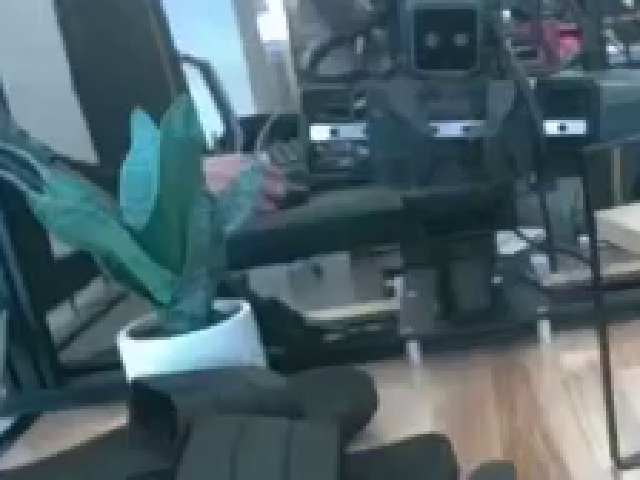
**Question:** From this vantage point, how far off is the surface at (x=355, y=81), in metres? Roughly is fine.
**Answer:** Around 0.62 metres

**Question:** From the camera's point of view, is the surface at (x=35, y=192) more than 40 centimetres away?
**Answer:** Yes

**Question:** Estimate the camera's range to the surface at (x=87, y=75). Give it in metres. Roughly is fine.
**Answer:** Around 4.32 metres

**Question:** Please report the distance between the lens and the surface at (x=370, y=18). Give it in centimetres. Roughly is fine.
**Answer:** Around 65 centimetres

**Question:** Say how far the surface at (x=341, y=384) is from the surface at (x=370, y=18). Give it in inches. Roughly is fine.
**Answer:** Around 10 inches

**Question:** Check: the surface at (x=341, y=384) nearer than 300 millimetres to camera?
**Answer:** No

